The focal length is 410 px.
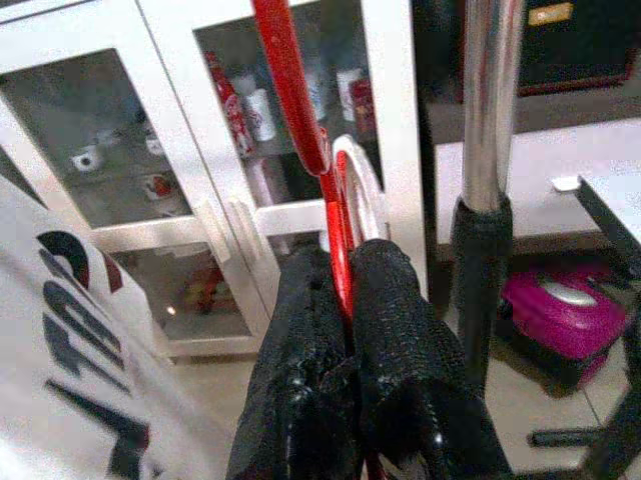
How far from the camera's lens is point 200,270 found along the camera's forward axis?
39.04 inches

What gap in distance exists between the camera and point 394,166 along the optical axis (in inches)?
27.97

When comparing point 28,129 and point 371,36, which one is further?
point 28,129

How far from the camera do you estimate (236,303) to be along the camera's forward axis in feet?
3.413

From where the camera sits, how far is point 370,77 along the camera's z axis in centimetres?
64.3

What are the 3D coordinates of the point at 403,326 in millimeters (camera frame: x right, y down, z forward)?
(13, 14, 62)

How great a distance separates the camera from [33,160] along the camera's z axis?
82.4cm

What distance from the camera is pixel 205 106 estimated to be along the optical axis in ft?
2.305

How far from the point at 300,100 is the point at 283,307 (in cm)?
3.6

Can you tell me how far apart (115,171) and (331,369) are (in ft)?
2.986

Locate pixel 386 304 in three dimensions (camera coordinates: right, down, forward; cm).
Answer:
(1.1, 1.1, 6.7)

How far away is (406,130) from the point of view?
664 millimetres

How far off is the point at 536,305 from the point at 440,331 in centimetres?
89.4

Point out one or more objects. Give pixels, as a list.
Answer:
- red hanger [295,111]

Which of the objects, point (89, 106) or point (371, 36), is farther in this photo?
point (89, 106)

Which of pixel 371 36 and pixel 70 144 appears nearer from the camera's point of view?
pixel 371 36

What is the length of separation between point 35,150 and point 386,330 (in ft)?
3.178

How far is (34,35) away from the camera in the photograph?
630 millimetres
